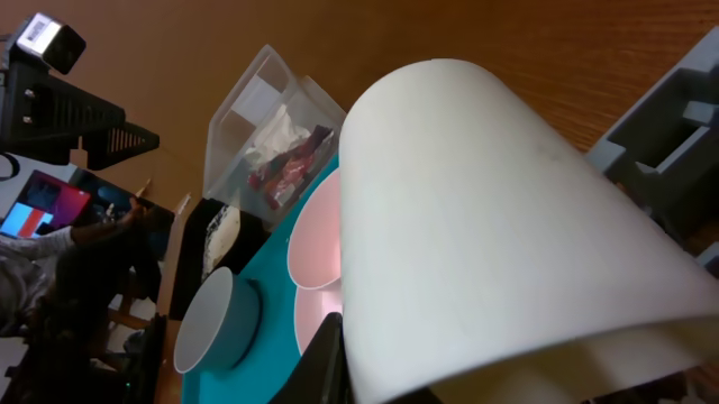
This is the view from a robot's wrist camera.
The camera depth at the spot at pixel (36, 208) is 94.8 inches.
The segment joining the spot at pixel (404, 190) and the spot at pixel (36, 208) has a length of 124.5 inches.
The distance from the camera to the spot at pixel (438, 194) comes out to 3.3 inches.
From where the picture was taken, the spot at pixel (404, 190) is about 3.5 inches away.
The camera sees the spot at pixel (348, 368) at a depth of 2.9 inches.
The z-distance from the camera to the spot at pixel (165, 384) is 20.7 inches.
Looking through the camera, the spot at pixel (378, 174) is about 3.9 inches away.
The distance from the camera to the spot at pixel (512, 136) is 3.7 inches.
